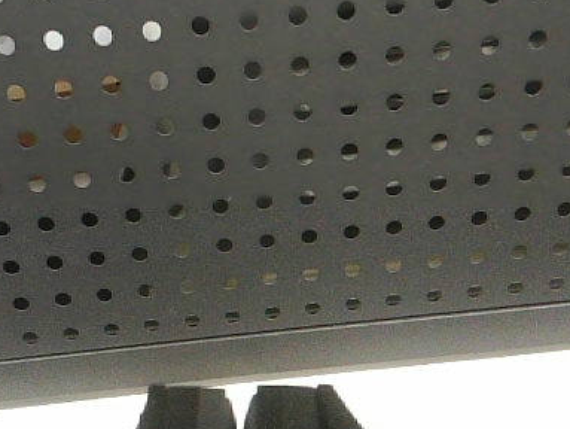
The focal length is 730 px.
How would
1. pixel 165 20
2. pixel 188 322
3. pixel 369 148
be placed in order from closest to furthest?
pixel 165 20 < pixel 369 148 < pixel 188 322

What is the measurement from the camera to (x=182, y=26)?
238 millimetres

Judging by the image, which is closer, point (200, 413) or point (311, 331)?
point (200, 413)

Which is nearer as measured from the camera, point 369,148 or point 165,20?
point 165,20

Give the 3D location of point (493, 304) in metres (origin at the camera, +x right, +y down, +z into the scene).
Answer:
(0.081, 0.035, 0.291)

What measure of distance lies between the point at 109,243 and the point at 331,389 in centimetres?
16.9

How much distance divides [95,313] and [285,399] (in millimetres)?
187

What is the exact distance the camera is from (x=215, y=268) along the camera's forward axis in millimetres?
273

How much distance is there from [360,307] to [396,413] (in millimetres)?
43

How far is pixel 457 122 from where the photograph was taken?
0.260m

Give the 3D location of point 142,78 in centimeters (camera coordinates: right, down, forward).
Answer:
(-4.7, -4.5, 24.3)

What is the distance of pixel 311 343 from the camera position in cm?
29.1

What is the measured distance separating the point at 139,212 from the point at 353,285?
0.086 m

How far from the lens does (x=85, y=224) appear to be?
26.2cm

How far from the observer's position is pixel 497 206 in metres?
0.274

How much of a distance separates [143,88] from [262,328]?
0.103 metres

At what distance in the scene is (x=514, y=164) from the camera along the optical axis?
0.268 meters

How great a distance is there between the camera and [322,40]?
0.804 ft

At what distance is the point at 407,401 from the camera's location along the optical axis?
0.287 meters

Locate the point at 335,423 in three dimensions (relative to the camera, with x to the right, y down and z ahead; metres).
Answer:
(0.007, 0.028, 0.098)

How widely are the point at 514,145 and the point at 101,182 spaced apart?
0.476 ft

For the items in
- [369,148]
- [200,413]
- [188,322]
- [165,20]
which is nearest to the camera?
[200,413]
